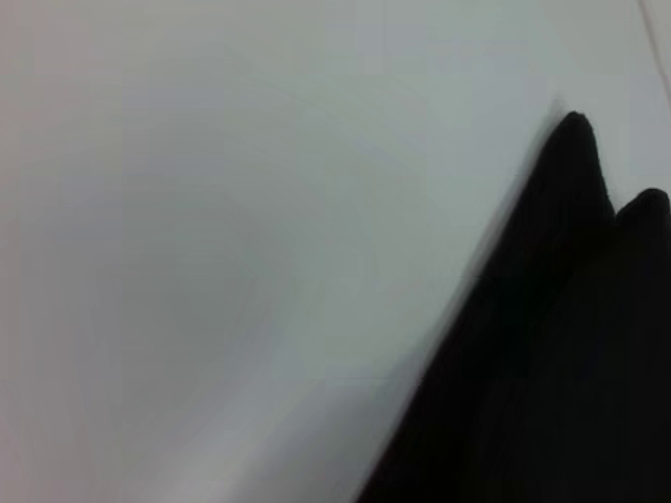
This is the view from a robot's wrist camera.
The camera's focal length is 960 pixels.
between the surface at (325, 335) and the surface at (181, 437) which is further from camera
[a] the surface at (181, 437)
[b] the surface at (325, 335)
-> b
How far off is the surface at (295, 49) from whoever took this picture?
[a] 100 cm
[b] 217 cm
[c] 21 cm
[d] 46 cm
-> c
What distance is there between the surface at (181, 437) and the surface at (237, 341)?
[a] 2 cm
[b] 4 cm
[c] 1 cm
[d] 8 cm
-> a
